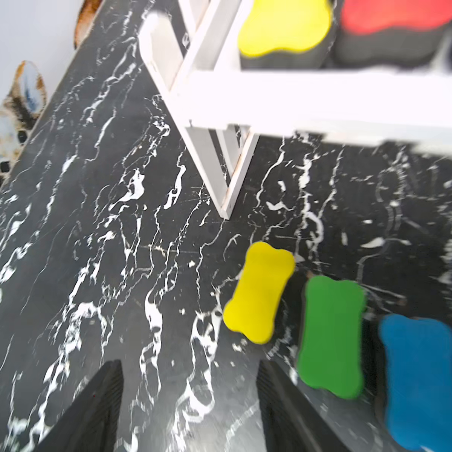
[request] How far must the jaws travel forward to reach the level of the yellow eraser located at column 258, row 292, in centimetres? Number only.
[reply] 10.0
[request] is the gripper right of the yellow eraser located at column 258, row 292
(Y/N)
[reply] N
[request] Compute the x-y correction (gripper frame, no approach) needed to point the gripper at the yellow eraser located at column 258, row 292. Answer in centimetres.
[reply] 4.9 to the right, 4.6 down
